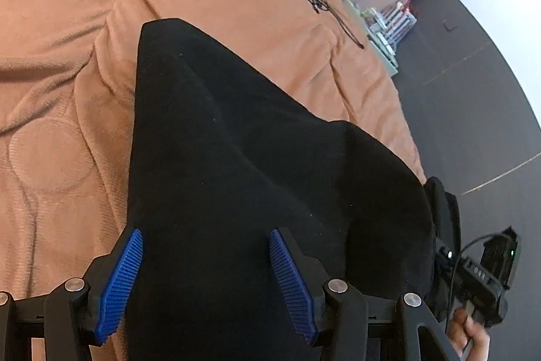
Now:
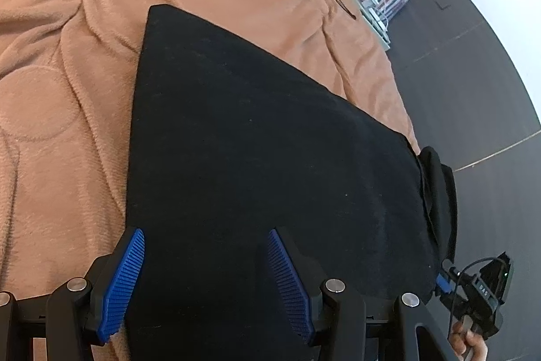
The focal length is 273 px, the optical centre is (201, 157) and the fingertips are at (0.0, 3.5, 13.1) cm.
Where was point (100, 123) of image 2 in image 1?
[113, 180]
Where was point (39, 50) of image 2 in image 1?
[54, 101]
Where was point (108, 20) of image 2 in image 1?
[120, 69]
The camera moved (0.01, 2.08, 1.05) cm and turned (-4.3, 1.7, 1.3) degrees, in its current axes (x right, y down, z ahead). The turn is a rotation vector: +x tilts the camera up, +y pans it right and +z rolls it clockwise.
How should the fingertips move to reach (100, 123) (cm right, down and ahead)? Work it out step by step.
In image 1: (113, 180)
Lens distortion: small
With the camera's turn undone = (113, 180) rotated by (4.3, -1.7, -1.3) degrees = (105, 162)
Shift in y = 162 - 123 = 39 px
Pixels from centre = 162 - 157 = 5 px
Depth = (focal length · move down - pixels from centre · move ahead) / shift = (273 · 2.08 - 5 · 1.05) / 39 = (567.84 - 5.25) / 39 = 562.59 / 39 = 14.4 cm
Right of the camera ≈ -5.7 cm
Down from the camera ≈ -1.9 cm
From the fingertips = (right, down, depth) - fingertips = (-5.7, -1.9, 14.4) - (0.0, 3.5, 13.1) = (-5.7, -5.4, 1.3) cm
Is that point where the fingertips would close? no
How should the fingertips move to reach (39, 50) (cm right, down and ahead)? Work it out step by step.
In image 1: (54, 101)
Lens distortion: too large to triangulate
Estimated depth ≈ 13.8 cm
Right of the camera ≈ -10.1 cm
Down from the camera ≈ -6.7 cm
From the fingertips = (right, down, depth) - fingertips = (-10.1, -6.7, 13.8) - (0.0, 3.5, 13.1) = (-10.1, -10.2, 0.7) cm
Is that point where the fingertips would close? no
